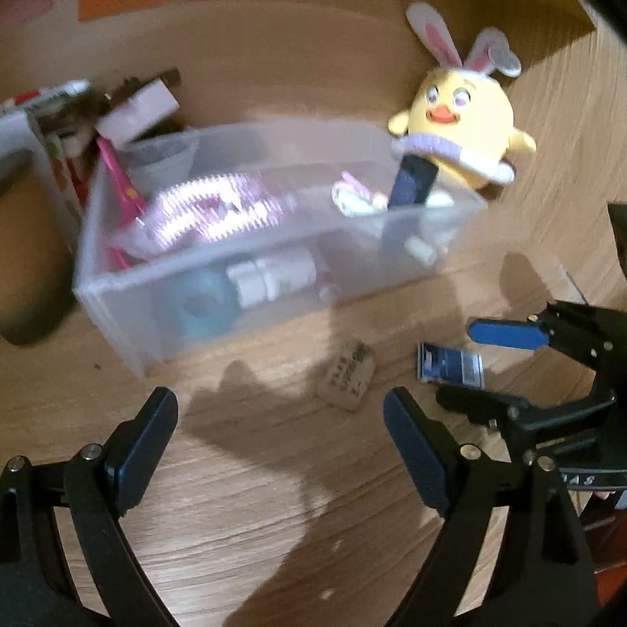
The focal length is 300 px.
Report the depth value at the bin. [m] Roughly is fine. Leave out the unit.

0.12

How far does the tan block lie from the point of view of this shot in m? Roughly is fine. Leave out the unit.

0.15

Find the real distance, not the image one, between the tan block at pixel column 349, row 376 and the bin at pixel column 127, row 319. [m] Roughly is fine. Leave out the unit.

0.11

